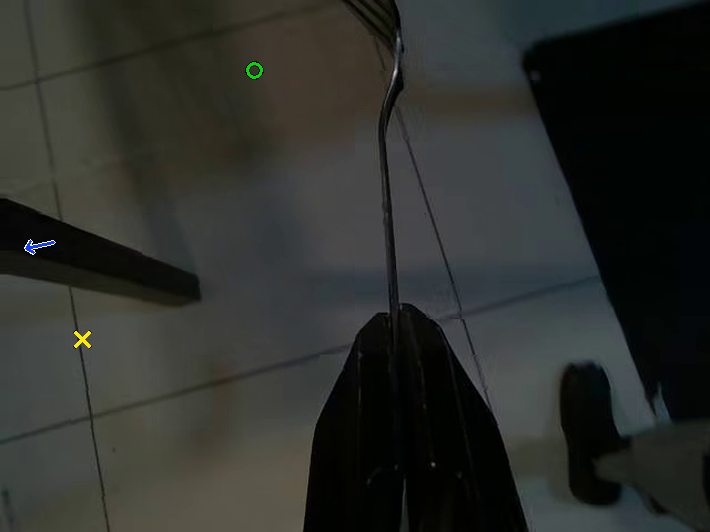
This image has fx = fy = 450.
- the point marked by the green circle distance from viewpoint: 819 mm
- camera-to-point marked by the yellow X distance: 696 mm
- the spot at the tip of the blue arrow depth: 343 mm
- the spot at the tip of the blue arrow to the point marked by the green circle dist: 590 mm
